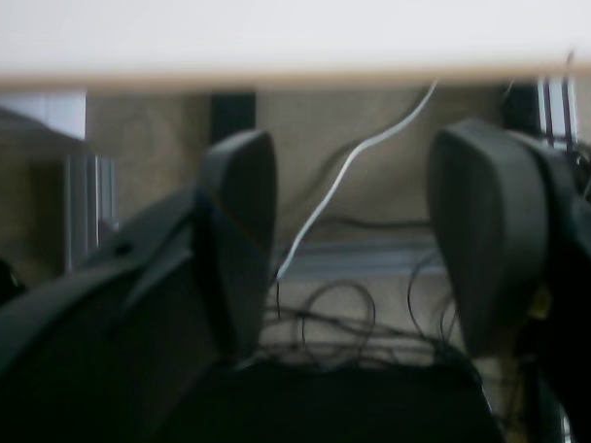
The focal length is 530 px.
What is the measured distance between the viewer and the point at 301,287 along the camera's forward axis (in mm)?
986

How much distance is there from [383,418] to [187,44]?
56.5cm

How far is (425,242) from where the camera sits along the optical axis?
3.013ft

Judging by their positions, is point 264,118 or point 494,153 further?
point 264,118

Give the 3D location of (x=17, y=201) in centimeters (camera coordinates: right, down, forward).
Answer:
(-50.4, -3.9, 106.6)

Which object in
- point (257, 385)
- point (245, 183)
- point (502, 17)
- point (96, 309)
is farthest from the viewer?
point (257, 385)

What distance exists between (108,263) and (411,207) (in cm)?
89.4

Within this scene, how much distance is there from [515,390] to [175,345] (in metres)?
0.916

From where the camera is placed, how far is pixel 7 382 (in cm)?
6.3

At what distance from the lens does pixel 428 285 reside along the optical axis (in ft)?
3.037

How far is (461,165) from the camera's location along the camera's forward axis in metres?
0.096

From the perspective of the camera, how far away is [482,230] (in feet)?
0.290

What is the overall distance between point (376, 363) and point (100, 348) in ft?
2.980

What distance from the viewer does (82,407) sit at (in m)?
0.072

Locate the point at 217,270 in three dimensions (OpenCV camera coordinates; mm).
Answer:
(-13, 8, 93)

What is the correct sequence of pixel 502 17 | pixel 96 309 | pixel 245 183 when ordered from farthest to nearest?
1. pixel 502 17
2. pixel 245 183
3. pixel 96 309

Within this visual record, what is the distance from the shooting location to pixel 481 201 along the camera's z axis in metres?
0.088

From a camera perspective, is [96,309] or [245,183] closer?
[96,309]

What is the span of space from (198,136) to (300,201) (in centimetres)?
22.1

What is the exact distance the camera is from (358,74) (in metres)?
0.176

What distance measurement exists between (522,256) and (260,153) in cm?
5.7

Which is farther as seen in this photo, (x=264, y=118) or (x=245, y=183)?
(x=264, y=118)

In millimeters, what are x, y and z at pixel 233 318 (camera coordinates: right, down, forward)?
(-10, 17, 98)
